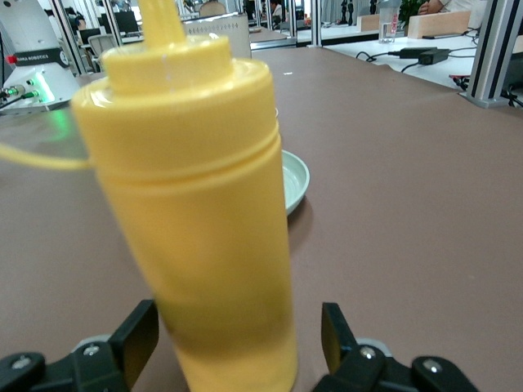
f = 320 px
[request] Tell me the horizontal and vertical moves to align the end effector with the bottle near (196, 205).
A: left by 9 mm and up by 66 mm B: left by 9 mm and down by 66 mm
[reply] A
